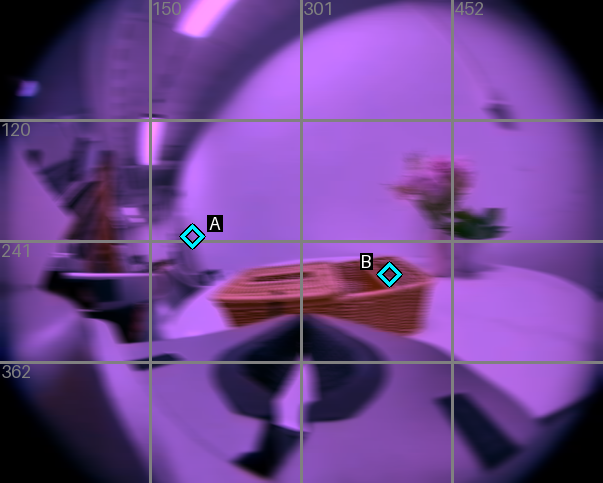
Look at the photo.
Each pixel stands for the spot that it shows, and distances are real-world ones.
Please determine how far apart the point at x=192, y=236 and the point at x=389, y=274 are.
About 281.7 cm
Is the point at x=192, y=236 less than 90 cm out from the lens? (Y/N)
N
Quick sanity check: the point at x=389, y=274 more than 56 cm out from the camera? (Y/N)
N
